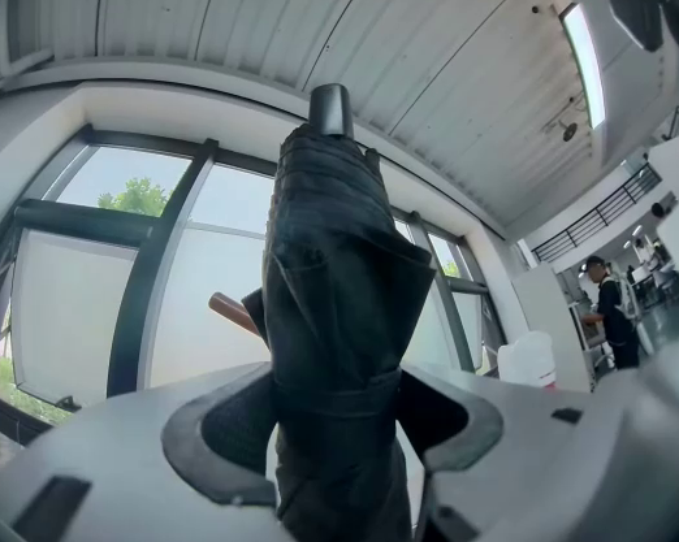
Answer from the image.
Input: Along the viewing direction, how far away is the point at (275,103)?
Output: 33.9 in
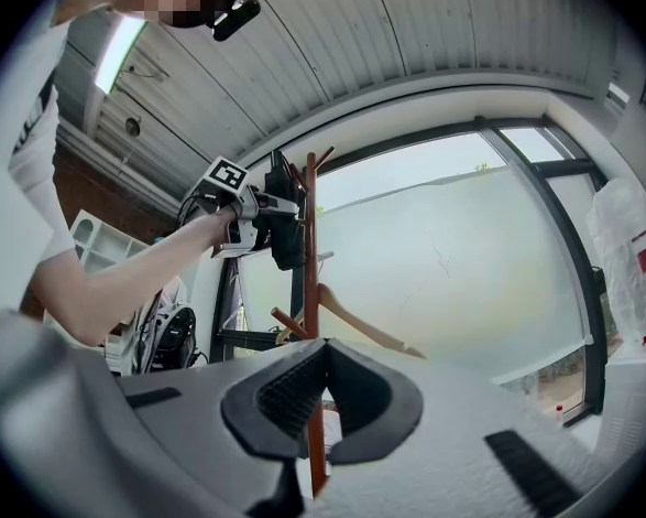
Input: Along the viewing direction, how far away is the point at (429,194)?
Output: 35.9 in
